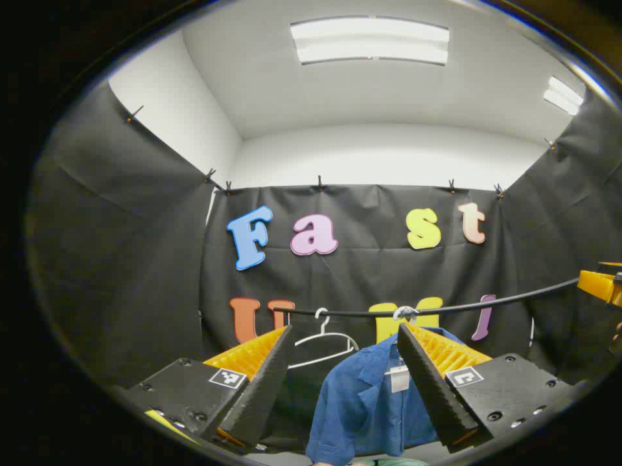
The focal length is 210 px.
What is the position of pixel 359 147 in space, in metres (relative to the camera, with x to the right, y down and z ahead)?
(0.459, -0.993, 1.912)

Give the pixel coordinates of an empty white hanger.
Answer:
(324, 343)

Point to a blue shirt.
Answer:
(359, 401)

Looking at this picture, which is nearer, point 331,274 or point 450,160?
point 331,274

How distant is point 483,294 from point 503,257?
10.43 inches

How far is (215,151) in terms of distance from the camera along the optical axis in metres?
1.987

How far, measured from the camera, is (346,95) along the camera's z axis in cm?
176.4

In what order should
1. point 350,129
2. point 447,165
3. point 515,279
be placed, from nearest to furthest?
point 515,279 → point 447,165 → point 350,129

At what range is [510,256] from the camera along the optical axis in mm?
668

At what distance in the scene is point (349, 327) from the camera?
0.759 m

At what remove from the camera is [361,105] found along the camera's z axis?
6.098 ft

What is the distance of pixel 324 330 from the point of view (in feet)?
2.526

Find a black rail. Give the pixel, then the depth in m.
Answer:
(484, 305), 0.283 m

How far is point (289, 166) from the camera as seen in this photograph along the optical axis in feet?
6.662

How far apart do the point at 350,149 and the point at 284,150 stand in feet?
2.477

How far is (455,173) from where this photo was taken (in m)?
1.401

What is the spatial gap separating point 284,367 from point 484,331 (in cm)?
105.9

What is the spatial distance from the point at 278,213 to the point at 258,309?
0.541m

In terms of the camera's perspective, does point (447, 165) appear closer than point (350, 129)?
Yes

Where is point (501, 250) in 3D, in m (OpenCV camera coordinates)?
(0.971, 0.099, 0.728)
